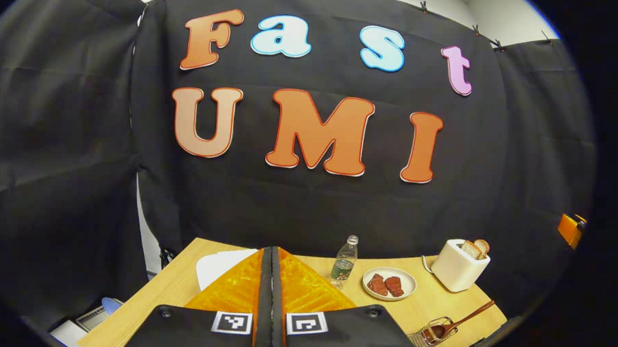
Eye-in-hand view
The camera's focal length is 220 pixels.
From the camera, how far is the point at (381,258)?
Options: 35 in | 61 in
35 in
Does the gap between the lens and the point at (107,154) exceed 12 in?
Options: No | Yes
Yes
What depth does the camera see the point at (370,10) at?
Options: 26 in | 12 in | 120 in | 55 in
26 in
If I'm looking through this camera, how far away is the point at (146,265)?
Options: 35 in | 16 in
35 in
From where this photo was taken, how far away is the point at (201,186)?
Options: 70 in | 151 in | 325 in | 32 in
32 in
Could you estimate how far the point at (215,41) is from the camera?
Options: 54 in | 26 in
26 in
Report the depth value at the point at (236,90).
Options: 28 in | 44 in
28 in
